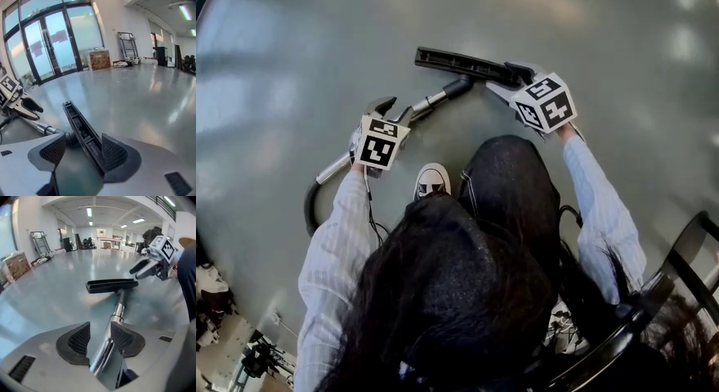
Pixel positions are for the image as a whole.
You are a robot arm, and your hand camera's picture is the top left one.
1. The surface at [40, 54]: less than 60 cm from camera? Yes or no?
No
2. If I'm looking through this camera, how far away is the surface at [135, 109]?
28 cm
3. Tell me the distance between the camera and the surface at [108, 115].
28 cm
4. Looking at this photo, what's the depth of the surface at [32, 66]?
145 cm
